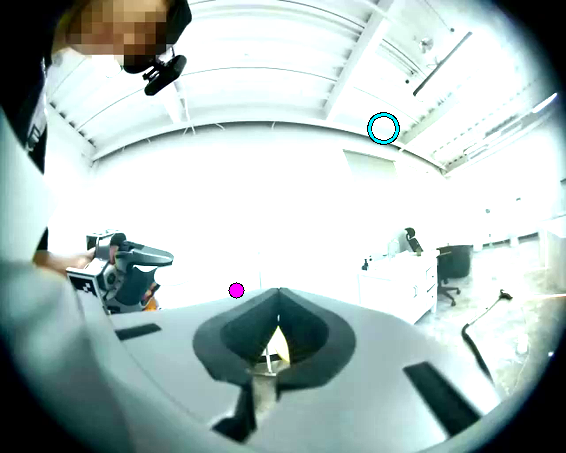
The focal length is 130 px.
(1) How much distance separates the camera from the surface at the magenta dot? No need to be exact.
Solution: 110 cm
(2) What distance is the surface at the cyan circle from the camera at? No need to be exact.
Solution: 169 cm
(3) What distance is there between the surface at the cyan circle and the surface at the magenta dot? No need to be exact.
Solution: 319 cm
